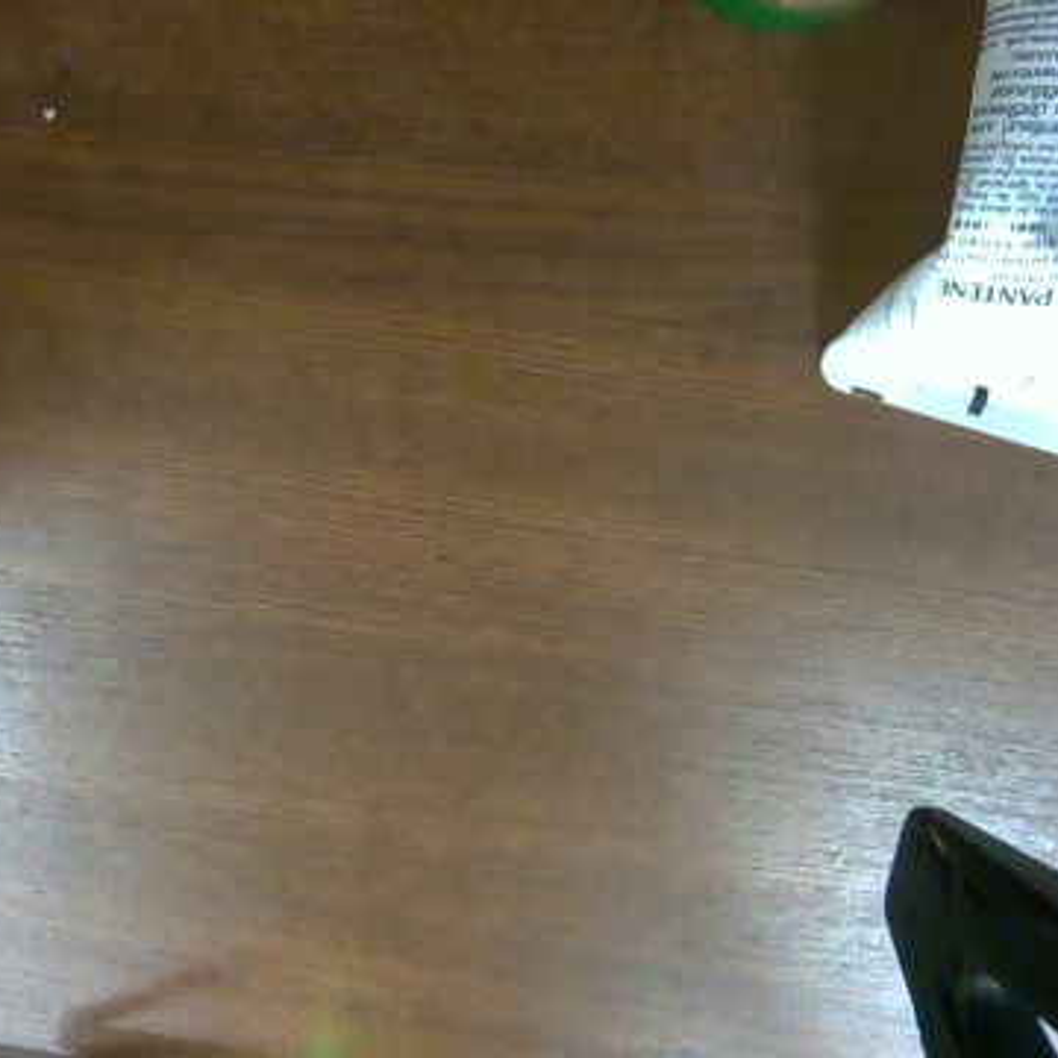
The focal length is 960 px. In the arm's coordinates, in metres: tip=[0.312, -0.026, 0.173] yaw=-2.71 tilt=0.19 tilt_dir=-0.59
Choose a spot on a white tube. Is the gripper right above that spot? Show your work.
White tube: pixel (1006, 339)
Going straight down, the gripper lands at: (487, 463)
Gap right in the image ≈ 0.113 m
Gap up in the image ≈ 0.042 m
Image right, in the arm's axes = (cos(yaw), sin(yaw)) = (cos(-2.71), sin(-2.71)) = (-0.908, -0.418)
Image up, in the arm's axes = (-sin(yaw), cos(yaw)) = (0.418, -0.908)
Move = gap right × image right + gap up × image up = 0.113 × (-0.908, -0.418) + 0.042 × (0.418, -0.908) = (-0.085, -0.085) m
Target = tip + move = (0.312, -0.026) + (-0.085, -0.085) = (0.227, -0.111) m
Length of the move = √((-0.085)² + (-0.085)²) = 0.120 m
Lined up (within 0.02 m)? 0.120 ≥ 0.02, so no
